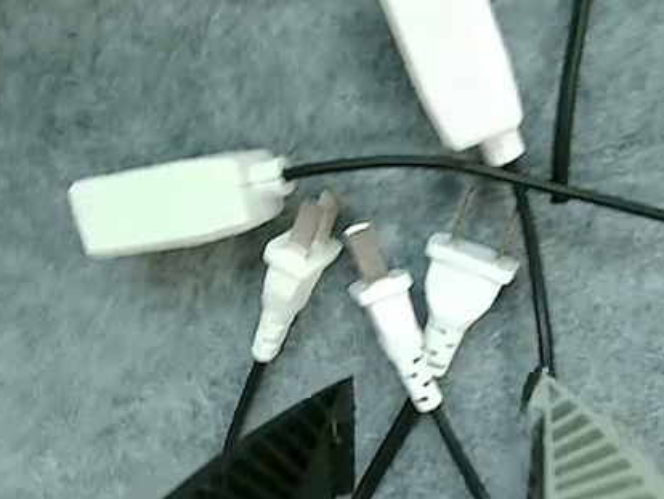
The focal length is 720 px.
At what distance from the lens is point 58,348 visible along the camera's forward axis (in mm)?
237

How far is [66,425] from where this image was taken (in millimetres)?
243

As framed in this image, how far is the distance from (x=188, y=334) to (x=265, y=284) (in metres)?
0.043

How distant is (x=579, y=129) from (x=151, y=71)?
117 mm

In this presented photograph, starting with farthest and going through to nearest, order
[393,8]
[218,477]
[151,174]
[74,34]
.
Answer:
[74,34]
[151,174]
[393,8]
[218,477]

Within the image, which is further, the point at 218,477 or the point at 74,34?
the point at 74,34

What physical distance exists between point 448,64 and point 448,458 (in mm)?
114

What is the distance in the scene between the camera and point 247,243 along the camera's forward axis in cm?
21.2

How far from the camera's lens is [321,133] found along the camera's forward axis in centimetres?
19.9

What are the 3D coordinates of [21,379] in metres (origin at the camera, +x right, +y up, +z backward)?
(-0.101, -0.043, -0.243)

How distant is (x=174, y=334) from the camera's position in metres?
0.225

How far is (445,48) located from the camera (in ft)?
0.517

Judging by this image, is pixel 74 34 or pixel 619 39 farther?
pixel 74 34

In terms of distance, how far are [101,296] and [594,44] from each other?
0.518ft

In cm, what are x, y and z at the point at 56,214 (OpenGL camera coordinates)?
(-8.2, 1.0, -22.6)

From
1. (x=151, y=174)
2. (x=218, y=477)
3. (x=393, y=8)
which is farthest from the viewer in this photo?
(x=151, y=174)

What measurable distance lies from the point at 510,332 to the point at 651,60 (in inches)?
3.04

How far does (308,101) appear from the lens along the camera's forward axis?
0.198m

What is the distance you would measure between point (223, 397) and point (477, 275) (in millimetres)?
91

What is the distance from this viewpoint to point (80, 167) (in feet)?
0.724

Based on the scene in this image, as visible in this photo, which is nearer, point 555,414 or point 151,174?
point 555,414

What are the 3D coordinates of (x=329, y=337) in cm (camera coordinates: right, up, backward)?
(-0.1, -2.6, -21.1)

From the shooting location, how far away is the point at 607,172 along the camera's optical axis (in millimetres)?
180
